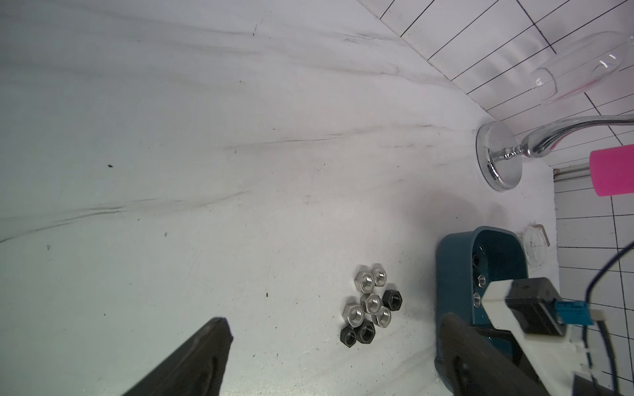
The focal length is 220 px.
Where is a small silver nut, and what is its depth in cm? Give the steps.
Pixel: (353, 311)
Endpoints: (348, 303), (359, 325)
Span in pixels = √((359 - 348)² + (325 - 303)²) = 25 px
True span ≈ 2.9 cm
Depth = focal length × true span / span in pixels = 220 × 2.9 / 25 = 25.5 cm
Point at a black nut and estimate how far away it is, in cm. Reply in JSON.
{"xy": [393, 300], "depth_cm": 31.5}
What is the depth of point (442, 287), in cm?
34.9
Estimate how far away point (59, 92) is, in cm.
18.1
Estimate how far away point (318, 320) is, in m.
0.26
